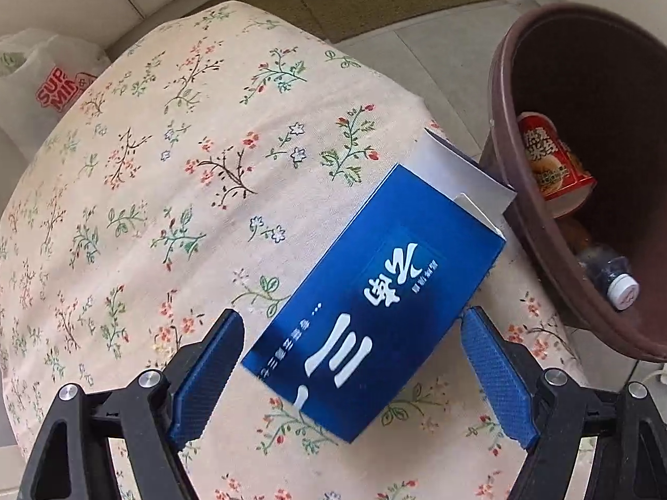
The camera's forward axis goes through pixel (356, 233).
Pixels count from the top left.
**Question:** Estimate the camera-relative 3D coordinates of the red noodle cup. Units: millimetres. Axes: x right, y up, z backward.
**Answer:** (203, 43, -256)

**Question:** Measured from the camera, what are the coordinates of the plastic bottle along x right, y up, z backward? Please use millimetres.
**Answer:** (245, -36, -237)

